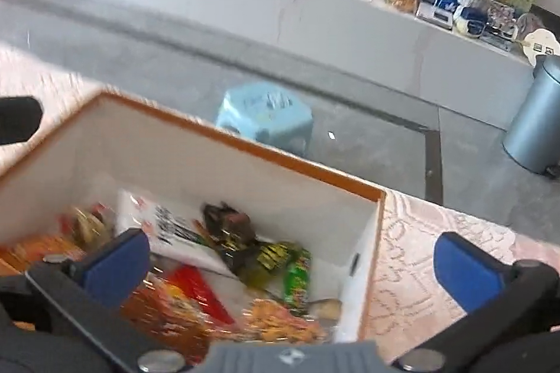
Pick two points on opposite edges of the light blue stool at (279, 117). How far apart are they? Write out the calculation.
Real span ≈ 23.9 cm
Edges: (223, 99), (312, 128)
Apparent span = √((312 - 223)² + (128 - 99)²) = 94 px
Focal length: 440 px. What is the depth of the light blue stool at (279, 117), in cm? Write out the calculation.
Distance from the camera = focal length × real span / apparent span = 440 × 23.9 / 94 = 111.9 cm
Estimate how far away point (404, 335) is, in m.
0.390
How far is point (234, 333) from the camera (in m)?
0.329
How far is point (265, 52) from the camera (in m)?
1.720
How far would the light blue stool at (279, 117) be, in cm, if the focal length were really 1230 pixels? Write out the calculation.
Distance from the camera = focal length × real span / apparent span = 1230 × 23.9 / 94 = 312.7 cm
